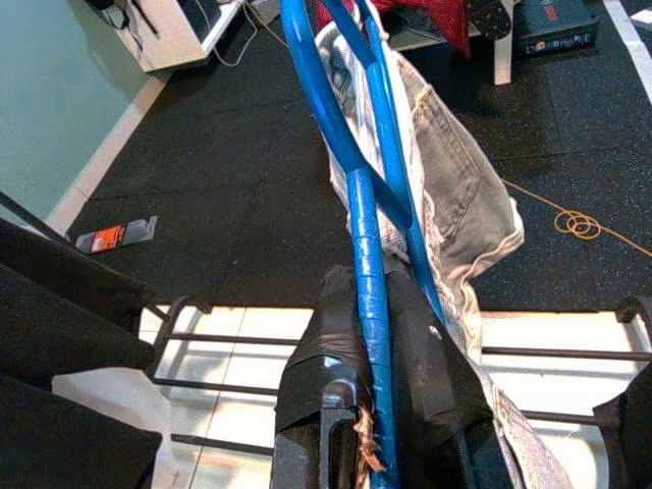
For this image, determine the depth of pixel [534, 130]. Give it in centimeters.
113.6
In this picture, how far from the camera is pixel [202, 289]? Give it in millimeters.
1150
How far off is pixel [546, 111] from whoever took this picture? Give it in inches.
45.9
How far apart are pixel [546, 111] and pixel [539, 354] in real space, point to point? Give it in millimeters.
750
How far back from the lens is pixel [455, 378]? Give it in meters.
0.062
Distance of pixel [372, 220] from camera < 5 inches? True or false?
true
